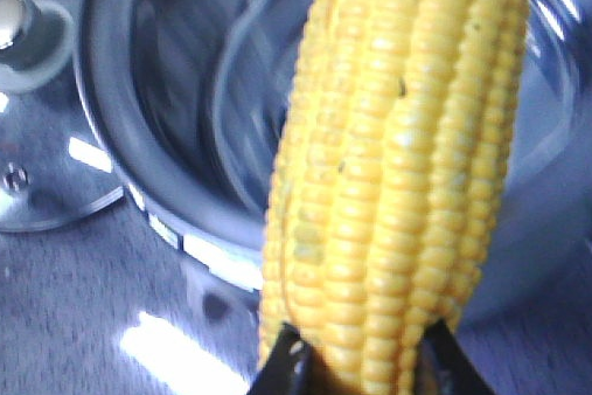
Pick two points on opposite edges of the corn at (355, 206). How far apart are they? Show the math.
Physical span ≈ 4.3 cm
Edge pixels: (271, 192), (491, 230)
Apparent span = sqrt((491 - 271)^2 + (230 - 192)^2) = 223 px
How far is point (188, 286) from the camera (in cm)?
33.9
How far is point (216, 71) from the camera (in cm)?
30.3
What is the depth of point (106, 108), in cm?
23.2
